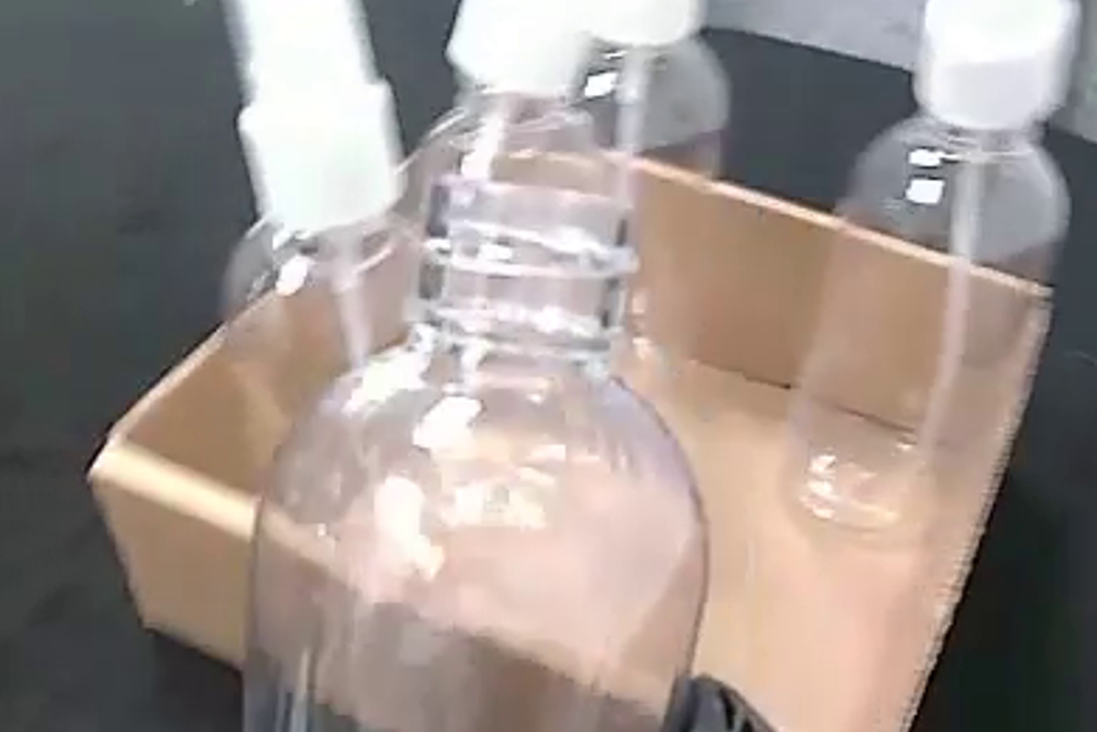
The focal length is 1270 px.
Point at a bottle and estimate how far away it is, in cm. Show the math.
Location: (960, 184)
Opposite edges: (854, 172), (1064, 235)
Apparent span = sqrt((1064 - 854)^2 + (235 - 172)^2) = 219 px
Actual span: about 4.2 cm
Distance = focal length * actual span / apparent span = 1270 * 4.2 / 219 = 24.4 cm
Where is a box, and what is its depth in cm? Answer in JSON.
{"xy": [822, 626], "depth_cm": 28.2}
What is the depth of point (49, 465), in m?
0.311
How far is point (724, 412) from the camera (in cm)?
32.4
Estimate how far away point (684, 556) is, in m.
0.116
